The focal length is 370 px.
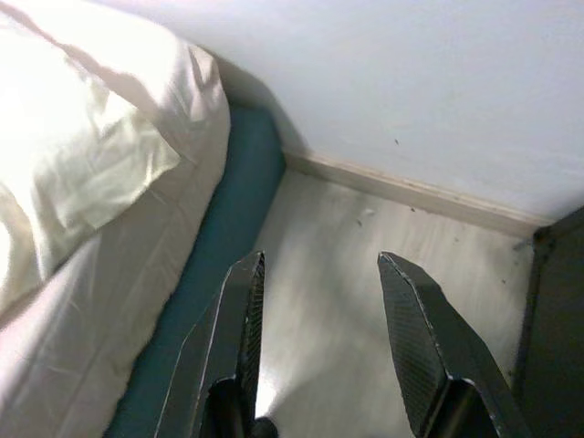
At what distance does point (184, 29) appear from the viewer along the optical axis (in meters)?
0.518

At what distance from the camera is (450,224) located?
2.337 feet

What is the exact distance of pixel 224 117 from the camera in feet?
1.681

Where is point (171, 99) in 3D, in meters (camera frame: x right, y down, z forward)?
(-0.138, -0.132, 0.421)

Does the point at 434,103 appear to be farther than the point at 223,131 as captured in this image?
No

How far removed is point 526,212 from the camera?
1.991ft

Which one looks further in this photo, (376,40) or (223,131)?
(223,131)

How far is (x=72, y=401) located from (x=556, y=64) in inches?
23.40

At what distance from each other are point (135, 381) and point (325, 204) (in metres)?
0.468

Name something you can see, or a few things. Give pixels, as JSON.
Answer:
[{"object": "bed", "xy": [229, 247]}]

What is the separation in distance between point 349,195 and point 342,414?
1.339 feet

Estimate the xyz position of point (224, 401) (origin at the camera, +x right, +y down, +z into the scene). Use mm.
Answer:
(-12, 34, 67)

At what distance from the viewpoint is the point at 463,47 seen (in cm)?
36.6

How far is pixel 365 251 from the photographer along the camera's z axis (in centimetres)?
72.8

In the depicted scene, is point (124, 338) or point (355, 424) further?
point (355, 424)

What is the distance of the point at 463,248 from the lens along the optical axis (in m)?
0.694

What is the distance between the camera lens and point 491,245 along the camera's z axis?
2.253 ft

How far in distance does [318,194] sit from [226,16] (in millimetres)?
408
